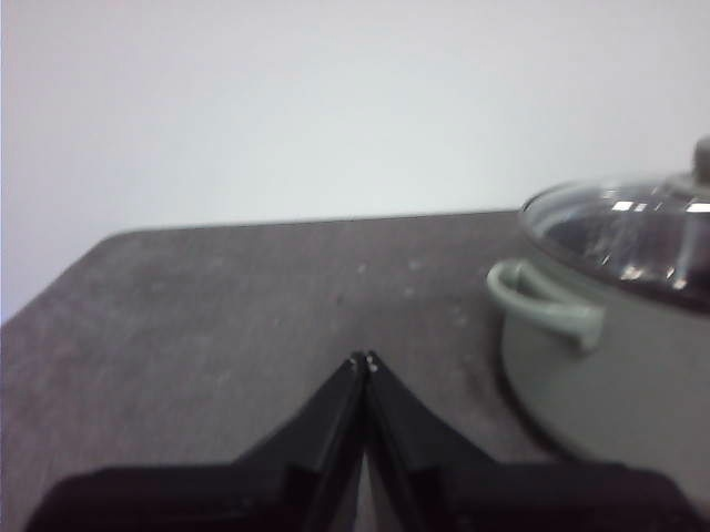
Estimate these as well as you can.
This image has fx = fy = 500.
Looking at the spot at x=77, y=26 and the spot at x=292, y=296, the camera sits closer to the spot at x=292, y=296.
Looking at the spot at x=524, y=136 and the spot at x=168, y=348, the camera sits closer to the spot at x=168, y=348.
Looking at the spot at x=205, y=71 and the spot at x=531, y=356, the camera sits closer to the spot at x=531, y=356.
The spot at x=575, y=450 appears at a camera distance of 30.3 cm.
